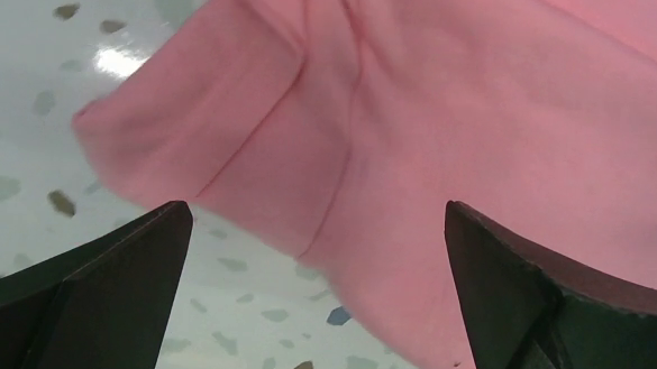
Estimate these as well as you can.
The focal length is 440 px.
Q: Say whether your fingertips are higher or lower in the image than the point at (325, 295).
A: higher
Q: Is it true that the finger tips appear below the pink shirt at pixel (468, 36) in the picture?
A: yes
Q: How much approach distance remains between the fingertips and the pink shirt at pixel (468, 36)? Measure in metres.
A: ~0.077 metres
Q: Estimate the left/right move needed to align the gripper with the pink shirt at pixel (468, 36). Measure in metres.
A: 0.064 metres to the right
